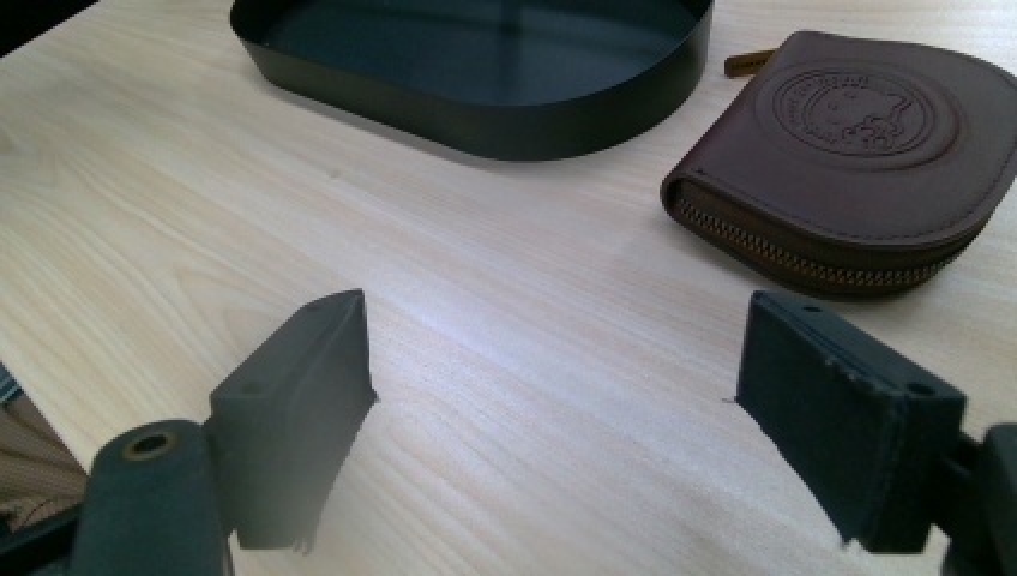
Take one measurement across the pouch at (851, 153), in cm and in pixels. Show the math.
Physical span ≈ 8.7 cm
Endpoints: (744, 86), (976, 231)
Apparent span = sqrt((976 - 744)^2 + (231 - 86)^2) = 274 px
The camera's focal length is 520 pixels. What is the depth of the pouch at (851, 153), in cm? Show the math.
Distance from the camera = focal length * physical span / apparent span = 520 * 8.7 / 274 = 16.5 cm
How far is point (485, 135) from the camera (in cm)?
22.5
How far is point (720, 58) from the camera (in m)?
0.245
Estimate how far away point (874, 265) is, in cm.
14.9
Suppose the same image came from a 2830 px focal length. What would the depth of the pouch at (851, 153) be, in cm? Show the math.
Distance from the camera = focal length * physical span / apparent span = 2830 * 8.7 / 274 = 89.9 cm
